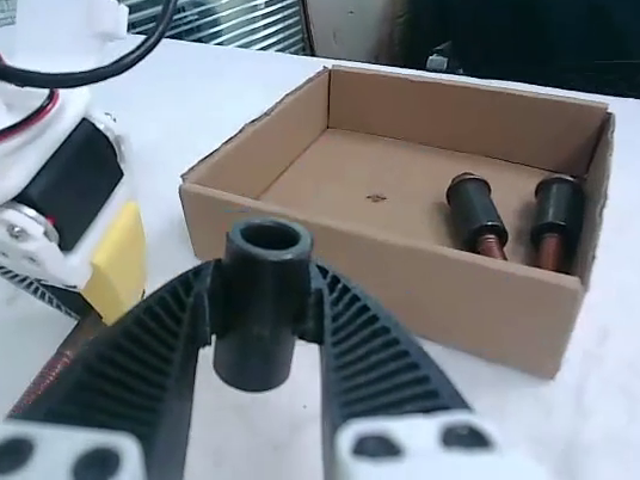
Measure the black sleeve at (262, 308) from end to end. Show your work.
Actual span ≈ 4.0 cm
Opposite edges: (257, 390), (269, 219)
Apparent span = √((269 - 257)² + (390 - 219)²) = 171 px
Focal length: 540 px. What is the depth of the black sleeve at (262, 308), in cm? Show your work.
Distance = focal length · actual span / apparent span = 540 · 4.0 / 171 = 12.6 cm
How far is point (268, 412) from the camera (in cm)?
18.0
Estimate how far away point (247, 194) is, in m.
0.270
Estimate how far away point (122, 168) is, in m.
0.168
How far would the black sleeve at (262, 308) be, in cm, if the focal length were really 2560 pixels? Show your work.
Distance = focal length · actual span / apparent span = 2560 · 4.0 / 171 = 59.9 cm
